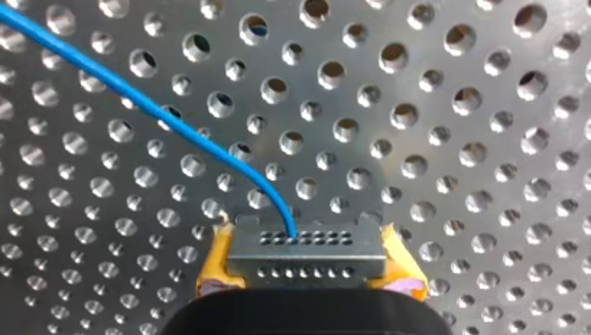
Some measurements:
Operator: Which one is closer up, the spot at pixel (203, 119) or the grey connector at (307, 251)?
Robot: grey connector at (307, 251)
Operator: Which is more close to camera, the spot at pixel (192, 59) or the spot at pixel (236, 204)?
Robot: spot at pixel (192, 59)
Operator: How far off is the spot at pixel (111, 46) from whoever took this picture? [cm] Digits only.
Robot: 14.7
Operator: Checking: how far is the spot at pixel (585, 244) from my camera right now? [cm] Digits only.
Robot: 16.7
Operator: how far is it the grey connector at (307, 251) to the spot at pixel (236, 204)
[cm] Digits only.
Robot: 6.6
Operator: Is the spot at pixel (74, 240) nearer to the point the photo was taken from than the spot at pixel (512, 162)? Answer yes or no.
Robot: no
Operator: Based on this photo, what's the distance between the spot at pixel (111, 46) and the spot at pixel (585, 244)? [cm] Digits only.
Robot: 18.8
